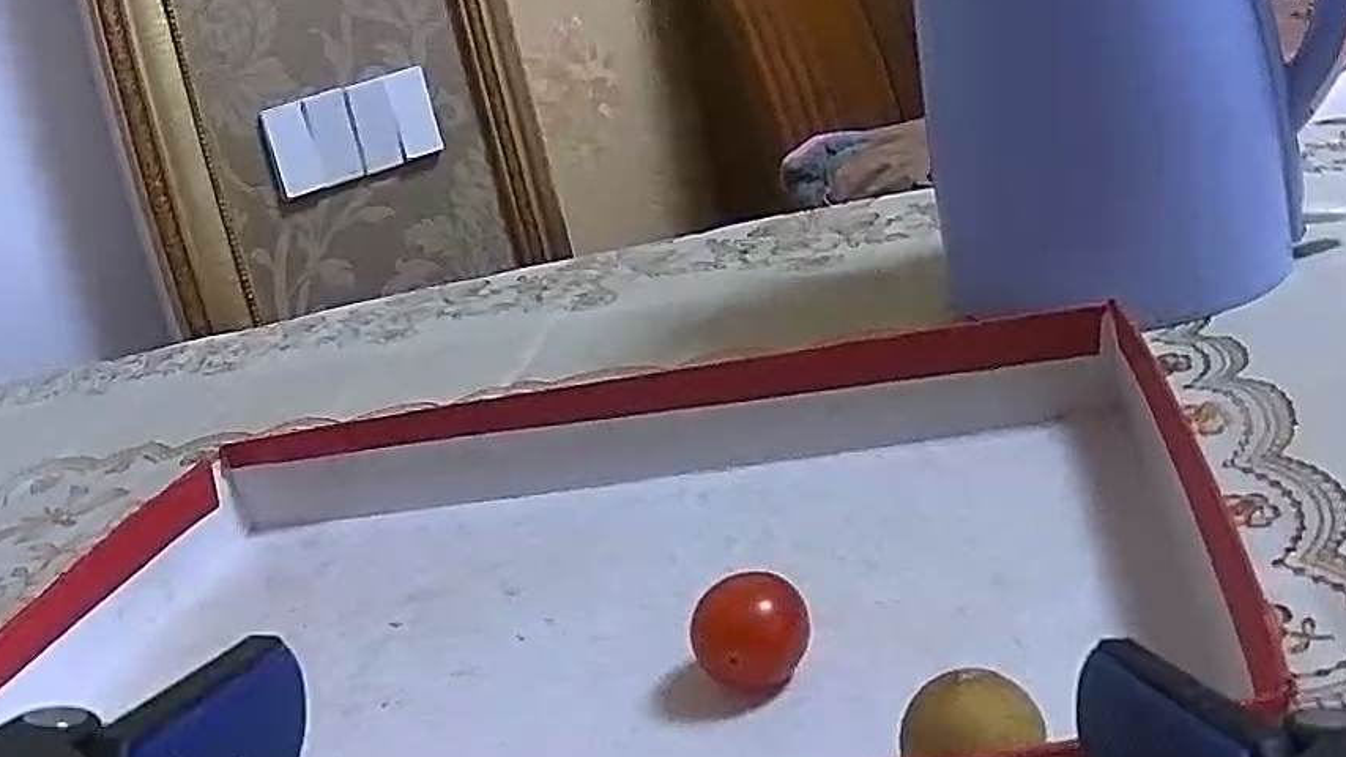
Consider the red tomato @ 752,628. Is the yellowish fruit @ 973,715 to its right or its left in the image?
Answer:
right
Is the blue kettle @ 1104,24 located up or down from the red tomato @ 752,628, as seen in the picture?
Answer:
up
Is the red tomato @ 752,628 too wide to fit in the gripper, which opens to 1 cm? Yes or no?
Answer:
Yes.
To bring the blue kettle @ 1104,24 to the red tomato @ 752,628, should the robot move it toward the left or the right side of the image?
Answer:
left
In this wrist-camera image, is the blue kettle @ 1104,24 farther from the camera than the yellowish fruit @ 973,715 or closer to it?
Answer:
farther
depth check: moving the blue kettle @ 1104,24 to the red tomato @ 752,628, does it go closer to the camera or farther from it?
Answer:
closer
